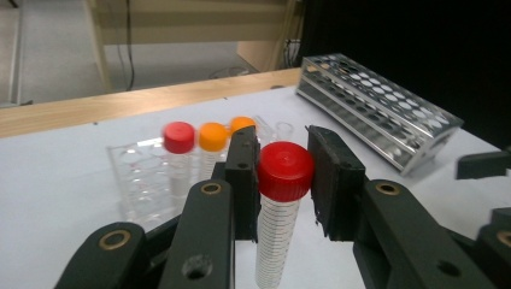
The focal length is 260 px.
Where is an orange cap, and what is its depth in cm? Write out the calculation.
Pixel: (213, 135)
Edges: (213, 123), (213, 151)
Size in the image = 151 − 123 = 28 px
Real size ≈ 2.0 cm
Distance = focal length × real size / size in the image = 260 × 2.0 / 28 = 18.6 cm
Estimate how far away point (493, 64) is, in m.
0.844
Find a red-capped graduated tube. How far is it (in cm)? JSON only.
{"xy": [286, 164], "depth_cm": 9.6}
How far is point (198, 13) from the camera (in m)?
1.463
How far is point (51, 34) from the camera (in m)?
2.086
